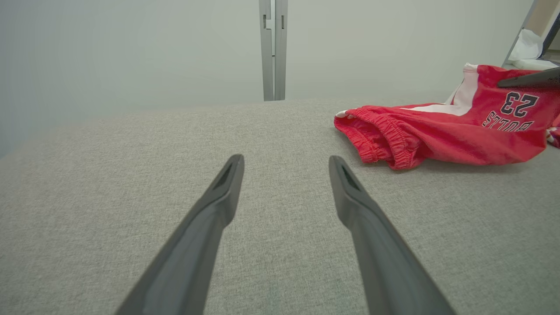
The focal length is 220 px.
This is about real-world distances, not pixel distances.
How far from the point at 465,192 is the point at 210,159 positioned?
299 mm

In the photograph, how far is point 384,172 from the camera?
0.251 meters

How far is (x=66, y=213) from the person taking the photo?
206 millimetres

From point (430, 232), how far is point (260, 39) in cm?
64.7

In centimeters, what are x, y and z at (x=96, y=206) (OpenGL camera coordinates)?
(-19.0, -5.8, -21.3)

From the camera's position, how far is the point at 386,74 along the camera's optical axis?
79.6cm

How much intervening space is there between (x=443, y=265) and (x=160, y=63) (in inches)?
30.09

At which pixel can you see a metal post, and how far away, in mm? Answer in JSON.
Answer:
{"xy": [273, 48], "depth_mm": 670}

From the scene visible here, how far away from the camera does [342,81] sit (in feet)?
2.556

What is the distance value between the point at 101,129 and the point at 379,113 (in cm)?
43.0

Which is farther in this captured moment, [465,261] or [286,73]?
[286,73]

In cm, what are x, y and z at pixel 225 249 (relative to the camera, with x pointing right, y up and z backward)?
(-4.6, -8.4, -18.0)

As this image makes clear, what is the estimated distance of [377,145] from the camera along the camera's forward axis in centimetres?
24.6

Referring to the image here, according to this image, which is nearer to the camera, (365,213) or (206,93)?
(365,213)

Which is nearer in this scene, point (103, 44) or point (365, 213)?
point (365, 213)

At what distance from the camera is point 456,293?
157 millimetres

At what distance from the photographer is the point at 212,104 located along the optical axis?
73.3cm

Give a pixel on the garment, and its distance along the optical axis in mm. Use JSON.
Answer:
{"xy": [460, 131], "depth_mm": 233}

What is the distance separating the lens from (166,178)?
244 millimetres
